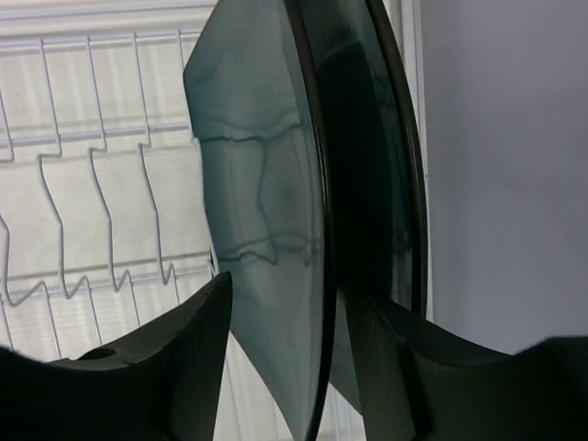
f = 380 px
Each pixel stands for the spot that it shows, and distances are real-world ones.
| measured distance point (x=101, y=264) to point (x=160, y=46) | 170 millimetres. |
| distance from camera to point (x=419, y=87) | 327 millimetres. |
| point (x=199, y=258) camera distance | 302 millimetres. |
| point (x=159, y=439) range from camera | 68 millimetres. |
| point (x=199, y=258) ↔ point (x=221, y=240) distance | 43 millimetres. |
